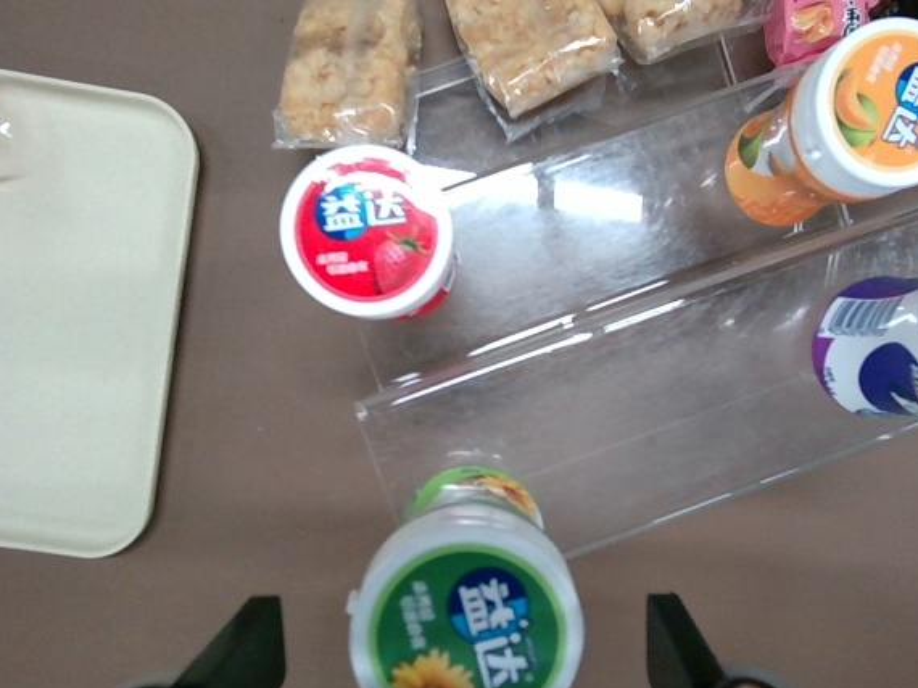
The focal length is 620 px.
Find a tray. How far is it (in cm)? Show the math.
Position in the image: (89, 210)
Edge pixels: (92, 86), (92, 556)
Size in the image = 556 - 86 = 470 px
Actual size ~ 27.2 cm
Depth = focal length * actual size / size in the image = 620 * 27.2 / 470 = 35.9 cm
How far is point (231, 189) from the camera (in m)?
0.362
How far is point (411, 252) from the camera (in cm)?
19.9
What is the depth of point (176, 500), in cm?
36.8
